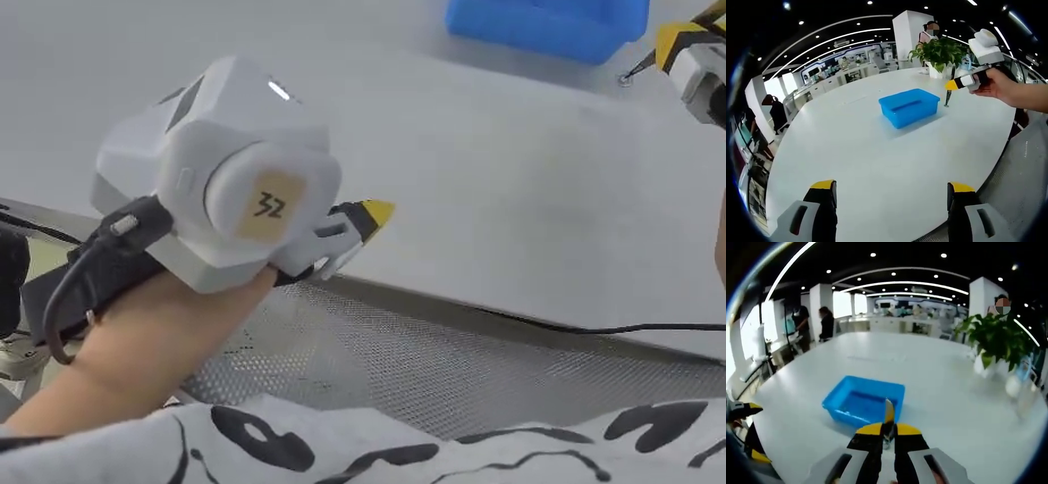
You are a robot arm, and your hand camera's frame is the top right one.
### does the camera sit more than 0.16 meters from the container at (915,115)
Yes.

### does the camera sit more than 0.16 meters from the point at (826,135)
Yes.

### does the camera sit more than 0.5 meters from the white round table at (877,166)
No.

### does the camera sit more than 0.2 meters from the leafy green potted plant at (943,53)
Yes.

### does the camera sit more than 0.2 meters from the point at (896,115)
Yes.

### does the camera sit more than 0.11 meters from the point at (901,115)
Yes.

